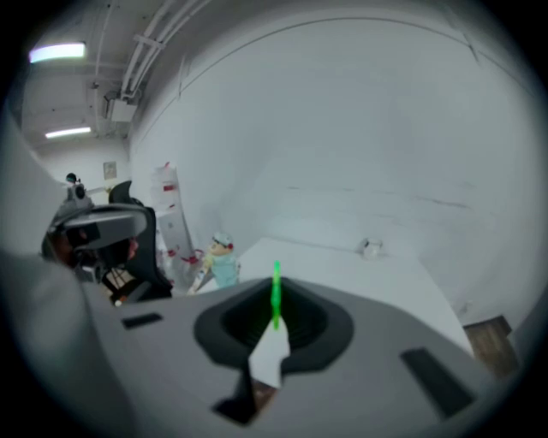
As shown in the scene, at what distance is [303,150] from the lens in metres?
0.584

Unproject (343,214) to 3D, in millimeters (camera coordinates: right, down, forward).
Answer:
(329, -8, 587)

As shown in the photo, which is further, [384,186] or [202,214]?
[202,214]

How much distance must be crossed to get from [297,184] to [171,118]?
164.6 cm

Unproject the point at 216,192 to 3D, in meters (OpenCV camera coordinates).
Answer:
(-0.470, -0.180, 0.943)

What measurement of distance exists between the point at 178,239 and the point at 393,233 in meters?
1.815

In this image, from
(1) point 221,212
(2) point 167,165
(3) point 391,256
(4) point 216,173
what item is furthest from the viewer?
(2) point 167,165

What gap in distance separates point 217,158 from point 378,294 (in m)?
1.159

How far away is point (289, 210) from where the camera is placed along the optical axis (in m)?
0.712

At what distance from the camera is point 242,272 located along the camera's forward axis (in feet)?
1.654

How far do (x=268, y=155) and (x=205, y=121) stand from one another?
65.7 centimetres

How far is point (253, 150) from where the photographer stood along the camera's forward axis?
69.8cm

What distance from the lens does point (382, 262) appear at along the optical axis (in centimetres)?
50.4

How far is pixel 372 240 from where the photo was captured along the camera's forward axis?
535 mm

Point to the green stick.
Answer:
(276, 291)

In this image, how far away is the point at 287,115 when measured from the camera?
55.9 centimetres

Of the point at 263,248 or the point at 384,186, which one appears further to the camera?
the point at 263,248

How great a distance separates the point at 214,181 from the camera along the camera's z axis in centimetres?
91.6
